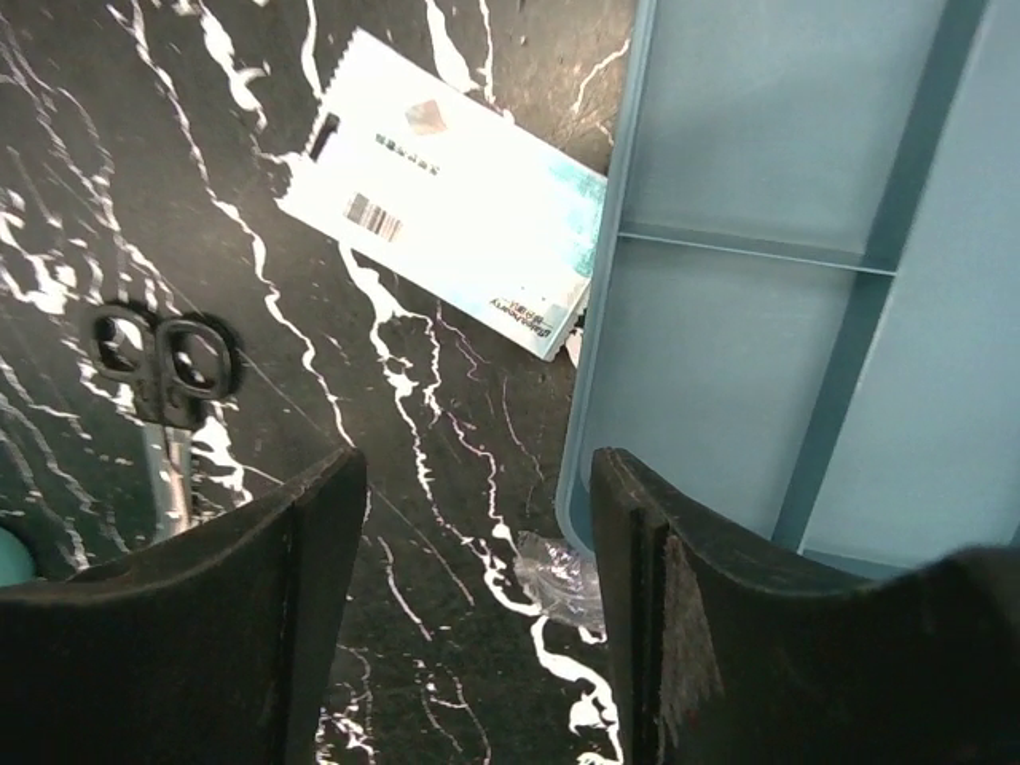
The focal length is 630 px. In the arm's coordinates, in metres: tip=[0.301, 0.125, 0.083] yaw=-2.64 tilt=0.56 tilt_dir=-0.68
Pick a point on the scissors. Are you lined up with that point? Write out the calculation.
Scissors: at (171, 391)
Going straight down, the gripper lands at: (529, 362)
Gap right in the image ≈ -0.140 m
Gap up in the image ≈ -0.022 m
Image right, in the arm's axes = (cos(yaw), sin(yaw)) = (cos(-2.64), sin(-2.64)) = (-0.877, -0.481)
Image up, in the arm's axes = (-sin(yaw), cos(yaw)) = (0.481, -0.877)
Move = gap right × image right + gap up × image up = -0.140 × (-0.877, -0.481) + (-0.022) × (0.481, -0.877) = (0.112, 0.087) m
New position = tip + move = (0.301, 0.125) + (0.112, 0.087) = (0.413, 0.212) m
Length of the move = √(0.112² + 0.087²) = 0.142 m
Lined up (within 0.02 m)? 0.142 ≥ 0.02, so no
